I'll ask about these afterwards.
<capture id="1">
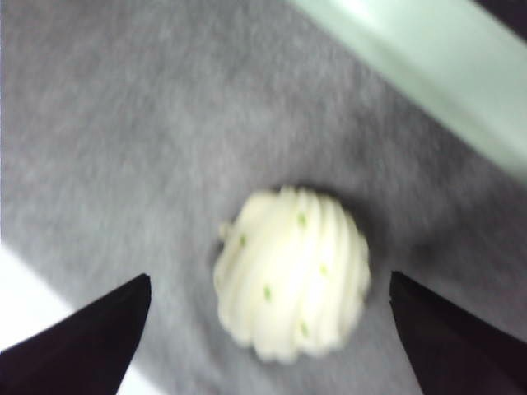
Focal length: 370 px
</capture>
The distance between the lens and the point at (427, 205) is 13.4 cm.
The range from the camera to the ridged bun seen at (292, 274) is 11.3 cm.
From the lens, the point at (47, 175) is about 15.6 cm away.
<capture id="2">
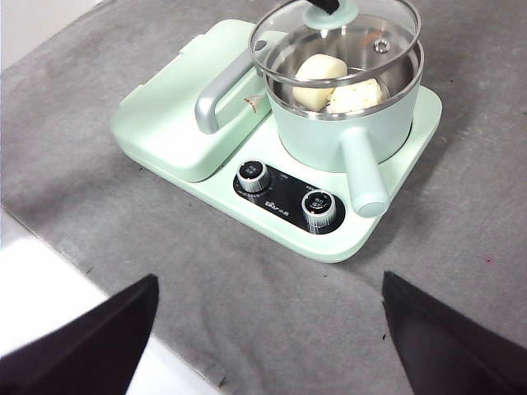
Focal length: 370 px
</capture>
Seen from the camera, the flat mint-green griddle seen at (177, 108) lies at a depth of 45.2 cm.
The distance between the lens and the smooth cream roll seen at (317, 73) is 38.2 cm.
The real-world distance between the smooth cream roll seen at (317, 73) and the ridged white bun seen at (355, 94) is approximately 5.1 cm.
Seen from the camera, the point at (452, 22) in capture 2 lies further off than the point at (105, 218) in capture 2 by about 10.1 cm.
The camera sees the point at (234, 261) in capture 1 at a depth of 12.3 cm.
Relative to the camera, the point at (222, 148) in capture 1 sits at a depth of 14.4 cm.
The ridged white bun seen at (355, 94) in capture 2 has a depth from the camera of 35.6 cm.
